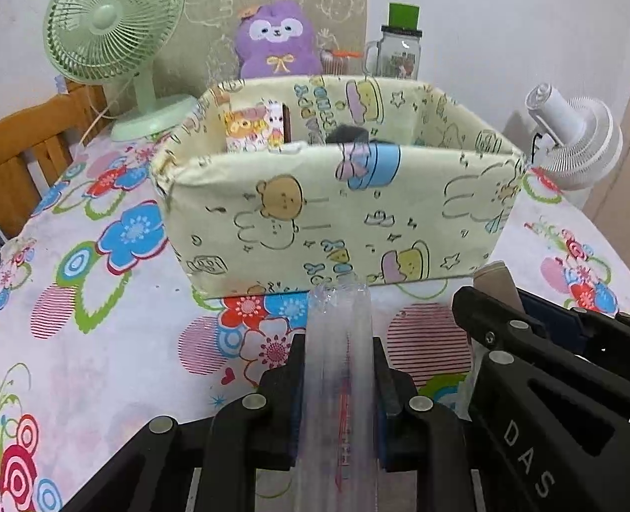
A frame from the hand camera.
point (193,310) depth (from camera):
19 centimetres
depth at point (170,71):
49 centimetres
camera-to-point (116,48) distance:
27 centimetres
